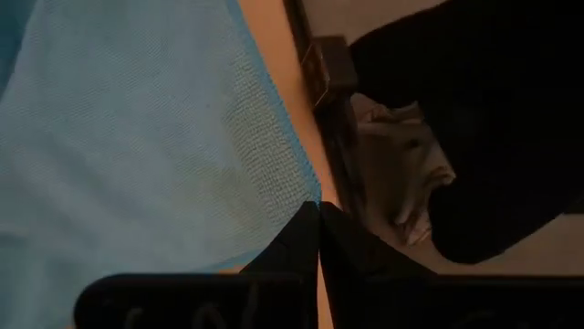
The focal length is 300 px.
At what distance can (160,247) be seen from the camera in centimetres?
20.5

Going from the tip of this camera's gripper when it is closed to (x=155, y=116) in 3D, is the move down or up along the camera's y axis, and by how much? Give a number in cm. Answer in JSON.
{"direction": "up", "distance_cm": 5.5}

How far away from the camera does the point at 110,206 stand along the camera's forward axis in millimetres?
203

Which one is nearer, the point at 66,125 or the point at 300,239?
the point at 300,239

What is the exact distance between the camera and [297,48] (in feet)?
0.929

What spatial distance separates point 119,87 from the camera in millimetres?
208

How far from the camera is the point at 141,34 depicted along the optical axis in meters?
0.203

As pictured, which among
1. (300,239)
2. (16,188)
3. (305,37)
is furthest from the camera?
(305,37)

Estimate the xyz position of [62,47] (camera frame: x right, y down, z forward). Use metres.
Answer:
(-0.162, -0.084, 0.205)

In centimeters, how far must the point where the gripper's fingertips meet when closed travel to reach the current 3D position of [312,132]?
16.6

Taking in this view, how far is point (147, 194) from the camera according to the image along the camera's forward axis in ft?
0.678

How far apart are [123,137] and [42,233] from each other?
80 millimetres

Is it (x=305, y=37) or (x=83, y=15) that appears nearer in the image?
(x=83, y=15)

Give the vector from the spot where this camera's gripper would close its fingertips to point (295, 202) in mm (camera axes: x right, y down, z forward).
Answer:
(-10, -5, 13)

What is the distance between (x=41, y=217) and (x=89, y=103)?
82 mm

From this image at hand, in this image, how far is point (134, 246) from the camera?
7.97 inches

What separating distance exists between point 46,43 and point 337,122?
217 millimetres

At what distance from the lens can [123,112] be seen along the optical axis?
20.9 centimetres

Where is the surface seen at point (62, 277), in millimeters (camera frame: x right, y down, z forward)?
(-153, 73, 193)

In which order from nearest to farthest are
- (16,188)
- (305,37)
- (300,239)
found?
1. (300,239)
2. (16,188)
3. (305,37)

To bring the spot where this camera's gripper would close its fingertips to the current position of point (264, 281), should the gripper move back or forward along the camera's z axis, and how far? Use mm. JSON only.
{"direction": "back", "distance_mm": 74}

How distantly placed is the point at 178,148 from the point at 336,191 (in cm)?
13.3

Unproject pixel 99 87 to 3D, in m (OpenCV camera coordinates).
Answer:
(-0.138, -0.057, 0.208)

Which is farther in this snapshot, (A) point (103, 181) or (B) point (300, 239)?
(A) point (103, 181)

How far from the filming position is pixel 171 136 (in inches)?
8.11

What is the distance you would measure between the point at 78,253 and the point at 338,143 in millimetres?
213

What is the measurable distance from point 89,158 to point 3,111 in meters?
0.061
